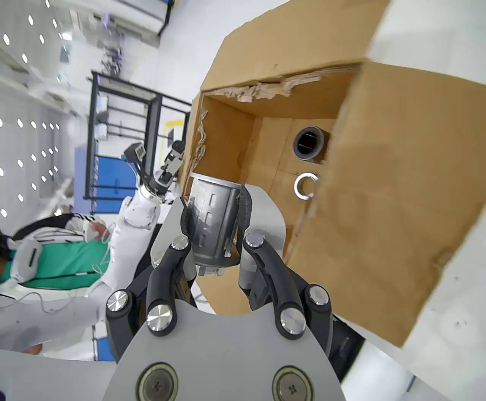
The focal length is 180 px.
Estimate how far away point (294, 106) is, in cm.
29.6
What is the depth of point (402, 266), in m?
0.14
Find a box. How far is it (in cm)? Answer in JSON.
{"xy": [400, 191], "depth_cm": 13.8}
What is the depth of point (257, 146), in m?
0.47
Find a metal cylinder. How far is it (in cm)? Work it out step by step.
Position in the image: (213, 205)
Edge pixels: (212, 267), (215, 178)
Size in pixels = √((215 - 212)² + (267 - 178)²) = 89 px
Physical size ≈ 5.3 cm
Distance from the camera = focal length · physical size / size in pixels = 180 · 5.3 / 89 = 10.7 cm
